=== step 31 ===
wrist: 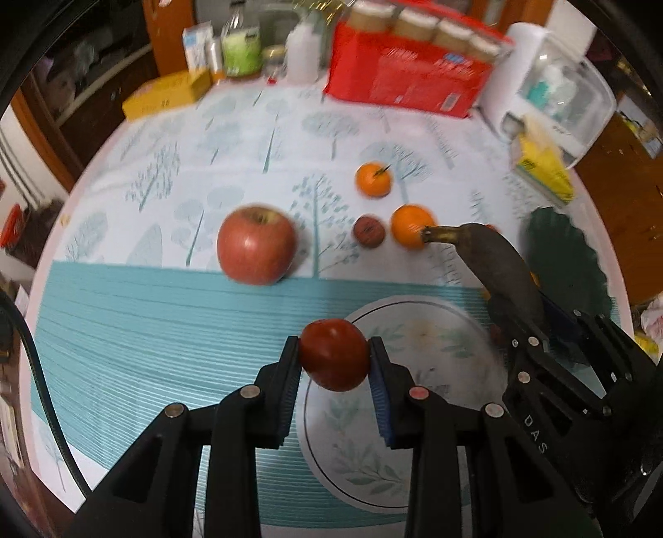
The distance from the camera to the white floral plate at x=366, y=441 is 173 millimeters.
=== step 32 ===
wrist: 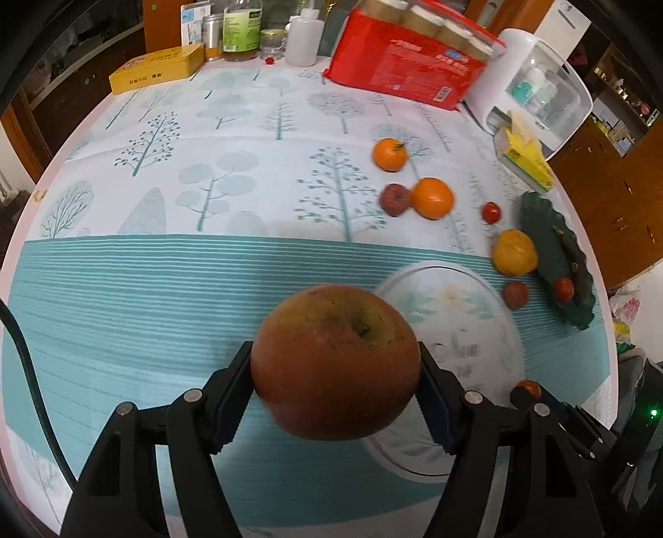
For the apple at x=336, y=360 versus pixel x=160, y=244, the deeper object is pixel x=160, y=244.
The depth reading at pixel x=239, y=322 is 171 millimeters.
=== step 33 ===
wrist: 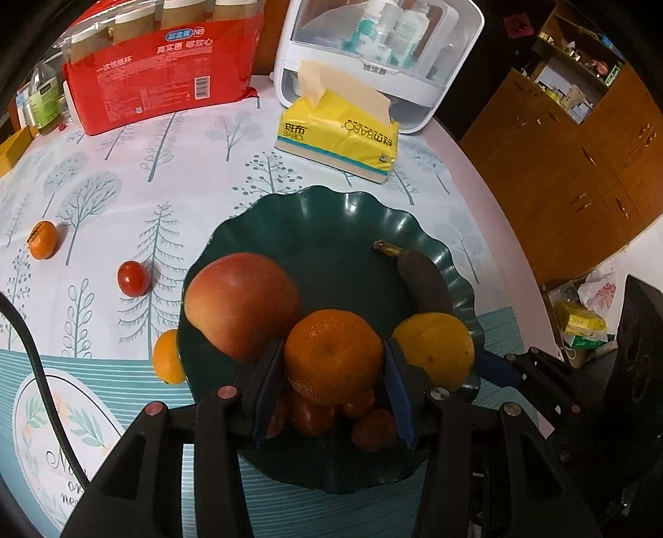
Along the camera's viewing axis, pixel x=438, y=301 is 190 millimeters out.
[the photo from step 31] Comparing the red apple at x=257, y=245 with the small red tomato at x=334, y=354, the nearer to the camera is the small red tomato.
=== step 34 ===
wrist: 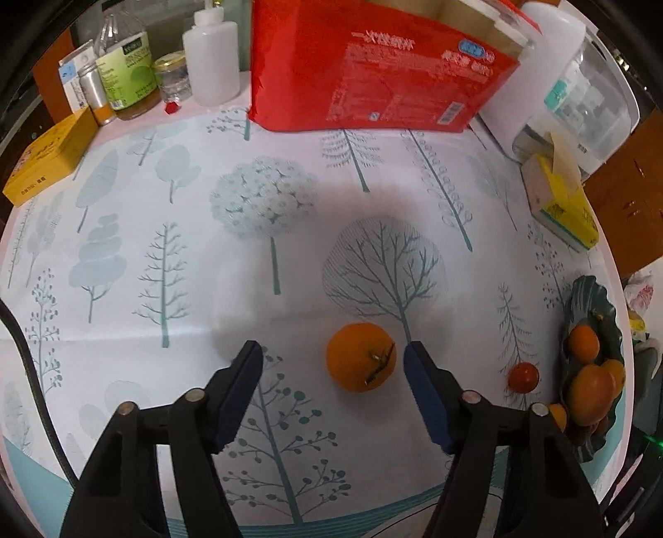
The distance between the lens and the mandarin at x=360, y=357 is 126 millimeters.
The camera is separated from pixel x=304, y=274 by 171 millimeters.
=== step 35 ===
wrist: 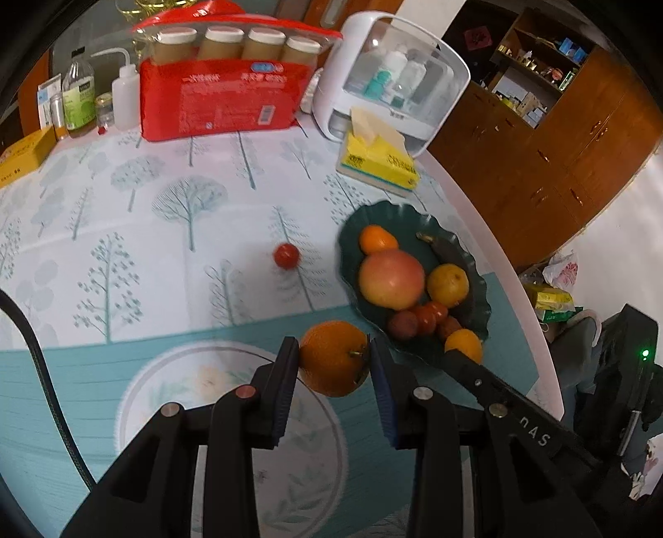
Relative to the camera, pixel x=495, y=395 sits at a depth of 112 millimeters.
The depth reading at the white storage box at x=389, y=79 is 382 millimeters.
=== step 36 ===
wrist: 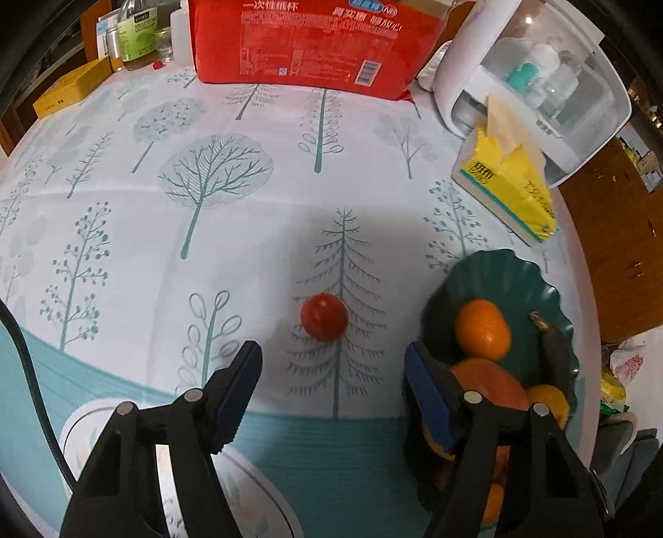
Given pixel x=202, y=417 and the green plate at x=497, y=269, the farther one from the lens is the green plate at x=497, y=269.
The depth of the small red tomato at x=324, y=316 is 136 millimeters.
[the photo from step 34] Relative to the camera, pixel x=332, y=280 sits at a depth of 172 millimeters.
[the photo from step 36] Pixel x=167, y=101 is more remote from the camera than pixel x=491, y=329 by 62 millimeters.
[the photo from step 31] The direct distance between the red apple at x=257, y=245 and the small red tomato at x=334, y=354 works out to 107 millimeters.
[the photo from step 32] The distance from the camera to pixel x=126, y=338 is 144 millimeters.
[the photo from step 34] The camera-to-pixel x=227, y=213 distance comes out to 178 millimeters.
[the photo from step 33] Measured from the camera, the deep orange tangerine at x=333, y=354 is 101 millimeters away.
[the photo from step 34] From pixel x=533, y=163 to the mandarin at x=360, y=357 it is 362 millimeters.
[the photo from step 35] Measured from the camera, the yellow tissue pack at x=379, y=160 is 370 millimeters away.
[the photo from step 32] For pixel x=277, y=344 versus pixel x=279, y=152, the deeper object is pixel x=279, y=152.
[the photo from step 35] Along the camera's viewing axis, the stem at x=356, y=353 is 116 millimeters out.
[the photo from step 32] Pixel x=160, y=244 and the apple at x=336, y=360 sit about 185 millimeters from each other.
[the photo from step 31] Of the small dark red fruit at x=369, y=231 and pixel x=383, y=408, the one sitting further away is the small dark red fruit at x=369, y=231.
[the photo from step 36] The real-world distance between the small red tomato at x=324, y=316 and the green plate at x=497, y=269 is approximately 156 millimeters.
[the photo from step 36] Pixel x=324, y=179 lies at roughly 198 millimeters from the camera.
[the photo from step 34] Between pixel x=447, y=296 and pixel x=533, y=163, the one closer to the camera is pixel x=447, y=296.
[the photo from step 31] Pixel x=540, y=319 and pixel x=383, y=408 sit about 126 millimeters from each other.
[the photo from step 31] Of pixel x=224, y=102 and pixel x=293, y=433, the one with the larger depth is pixel x=224, y=102.
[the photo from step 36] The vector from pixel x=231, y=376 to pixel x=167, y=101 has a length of 315 millimeters.
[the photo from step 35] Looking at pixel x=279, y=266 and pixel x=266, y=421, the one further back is pixel x=279, y=266.
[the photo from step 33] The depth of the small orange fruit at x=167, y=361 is 127 millimeters.
